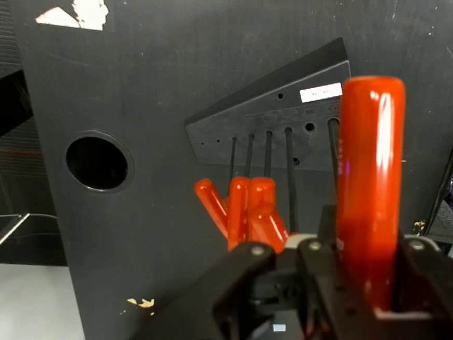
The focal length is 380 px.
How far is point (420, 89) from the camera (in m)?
0.433
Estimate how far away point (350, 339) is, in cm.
7.7
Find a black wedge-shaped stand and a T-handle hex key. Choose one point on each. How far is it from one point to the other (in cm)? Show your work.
Black wedge-shaped stand: at (247, 118), depth ≈ 41.2 cm
T-handle hex key: at (371, 166), depth ≈ 12.2 cm
Difference across the image ≈ 9.4 cm
Depth difference = 41.2 - 12.2 = 29.0 cm
Straight-line distance = √(difference across the image² + depth difference²) = √(9.4² + 29.0²) = 30.5 cm
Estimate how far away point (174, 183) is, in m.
0.480
